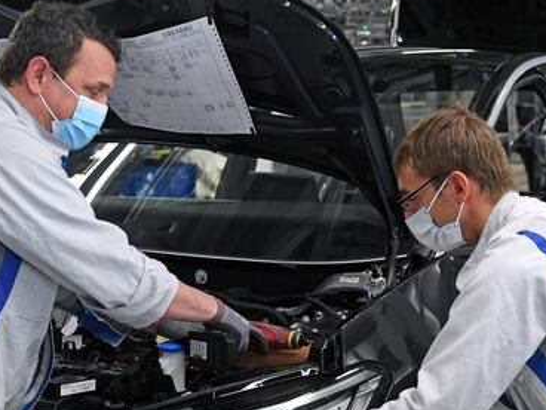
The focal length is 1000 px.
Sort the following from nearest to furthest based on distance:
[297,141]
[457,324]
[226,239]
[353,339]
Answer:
[457,324]
[353,339]
[297,141]
[226,239]

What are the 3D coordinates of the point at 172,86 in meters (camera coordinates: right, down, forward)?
(-0.27, -0.31, 2.66)

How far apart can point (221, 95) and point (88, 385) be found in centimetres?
83

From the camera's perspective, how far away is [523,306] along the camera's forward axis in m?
1.75

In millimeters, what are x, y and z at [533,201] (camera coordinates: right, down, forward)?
(505, -7, 1942)

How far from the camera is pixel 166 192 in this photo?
142 inches

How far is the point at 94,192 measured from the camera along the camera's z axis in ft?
12.0

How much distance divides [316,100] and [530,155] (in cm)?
282

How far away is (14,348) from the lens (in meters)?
1.99

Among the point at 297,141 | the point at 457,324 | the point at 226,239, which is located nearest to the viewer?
the point at 457,324

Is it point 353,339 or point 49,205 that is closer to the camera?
point 49,205

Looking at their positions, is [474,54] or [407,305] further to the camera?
[474,54]

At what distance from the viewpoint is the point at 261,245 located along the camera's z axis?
10.6ft

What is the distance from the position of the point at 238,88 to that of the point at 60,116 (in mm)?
639

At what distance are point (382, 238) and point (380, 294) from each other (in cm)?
70

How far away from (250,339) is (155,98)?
74 centimetres

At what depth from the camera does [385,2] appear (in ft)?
42.0

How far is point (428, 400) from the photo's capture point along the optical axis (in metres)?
1.83

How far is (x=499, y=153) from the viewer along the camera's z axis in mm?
2009

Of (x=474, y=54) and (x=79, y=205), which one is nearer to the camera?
(x=79, y=205)

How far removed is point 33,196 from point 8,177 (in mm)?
62

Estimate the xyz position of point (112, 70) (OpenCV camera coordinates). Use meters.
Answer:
(-0.35, -0.29, 2.15)

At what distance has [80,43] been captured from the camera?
2081 mm
